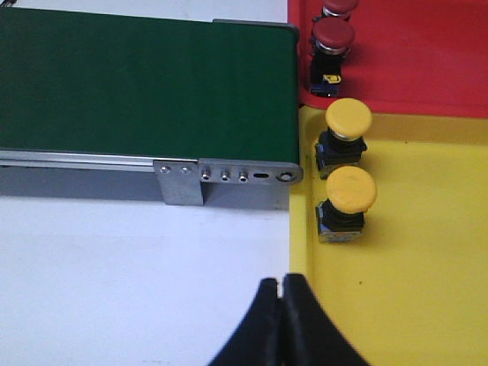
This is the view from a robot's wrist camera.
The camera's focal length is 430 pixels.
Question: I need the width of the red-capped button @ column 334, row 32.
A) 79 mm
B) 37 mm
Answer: B

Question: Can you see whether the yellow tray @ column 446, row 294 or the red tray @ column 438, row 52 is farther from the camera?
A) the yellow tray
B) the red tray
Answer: B

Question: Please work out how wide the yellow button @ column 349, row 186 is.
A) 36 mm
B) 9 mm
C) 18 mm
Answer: A

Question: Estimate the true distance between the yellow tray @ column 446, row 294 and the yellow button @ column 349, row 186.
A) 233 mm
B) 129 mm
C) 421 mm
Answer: B

